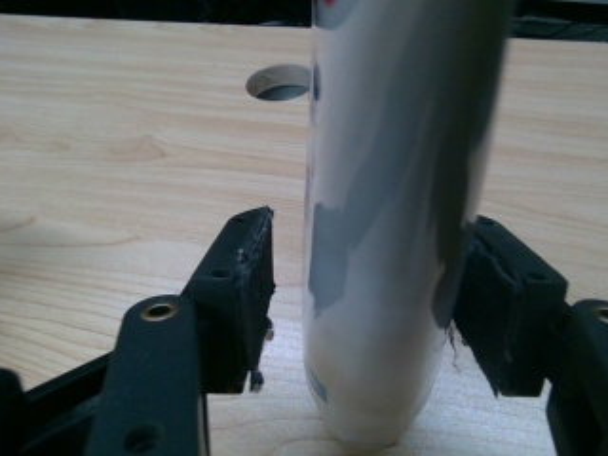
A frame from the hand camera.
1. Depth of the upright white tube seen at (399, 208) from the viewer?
Close to 0.062 m.
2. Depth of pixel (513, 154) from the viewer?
Close to 0.221 m.
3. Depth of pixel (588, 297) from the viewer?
Close to 0.162 m.
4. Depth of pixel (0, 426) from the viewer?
Close to 0.057 m.
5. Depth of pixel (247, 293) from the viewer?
Close to 0.081 m.
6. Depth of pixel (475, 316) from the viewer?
Close to 0.087 m.
